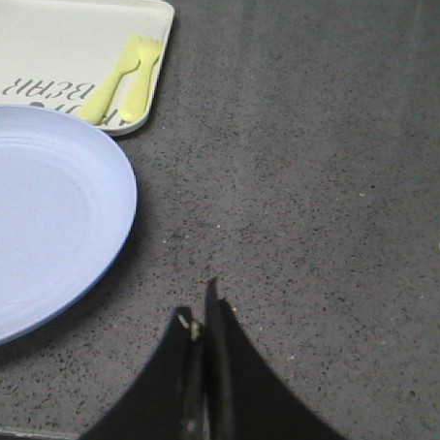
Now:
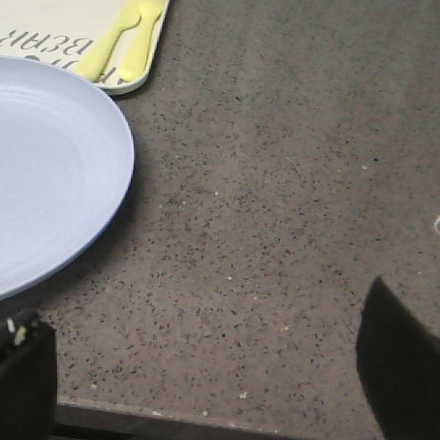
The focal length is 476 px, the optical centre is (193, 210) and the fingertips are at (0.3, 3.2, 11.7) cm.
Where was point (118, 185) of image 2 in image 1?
[122, 223]
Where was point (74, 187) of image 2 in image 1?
[79, 227]
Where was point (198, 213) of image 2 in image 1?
[201, 246]
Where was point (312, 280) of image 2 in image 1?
[316, 308]
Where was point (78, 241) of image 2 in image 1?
[84, 280]
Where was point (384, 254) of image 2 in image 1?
[385, 279]
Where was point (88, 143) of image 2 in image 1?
[92, 184]
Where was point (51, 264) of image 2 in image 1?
[59, 303]
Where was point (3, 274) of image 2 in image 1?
[12, 315]
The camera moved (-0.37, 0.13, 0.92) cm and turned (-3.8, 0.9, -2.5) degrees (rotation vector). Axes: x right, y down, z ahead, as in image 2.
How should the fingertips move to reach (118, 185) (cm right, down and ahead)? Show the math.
In image 1: (122, 223)
Lens distortion: small
Without the rotation = (122, 223) rotated by (3.8, -0.9, 2.5) degrees = (114, 188)
Shift in x = 114 - 118 = -4 px, too small to triangulate
Estimated depth ≈ 31.0 cm
Right of the camera = (x - centre x) · depth / focal length = (118 - 193) · 31.0 / 476 = -4.9 cm
Down from the camera = (y - centre y) · depth / focal length = (185 - 210) · 31.0 / 476 = -1.6 cm
Offset = (right, down, depth) - fingertips = (-4.9, -1.6, 31.0) - (0.3, 3.2, 11.7) = (-5.2, -4.8, 19.3) cm
Between the fingers? no
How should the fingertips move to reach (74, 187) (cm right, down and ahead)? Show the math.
In image 1: (79, 227)
Lens distortion: small
Without the rotation = (79, 227) rotated by (3.8, -0.9, 2.5) degrees = (71, 190)
Shift in x = 71 - 74 = -3 px, too small to triangulate
Estimated depth ≈ 33.3 cm
Right of the camera = (x - centre x) · depth / focal length = (74 - 193) · 33.3 / 476 = -8.3 cm
Down from the camera = (y - centre y) · depth / focal length = (187 - 210) · 33.3 / 476 = -1.6 cm
Offset = (right, down, depth) - fingertips = (-8.3, -1.6, 33.3) - (0.3, 3.2, 11.7) = (-8.6, -4.8, 21.6) cm
Between the fingers? no
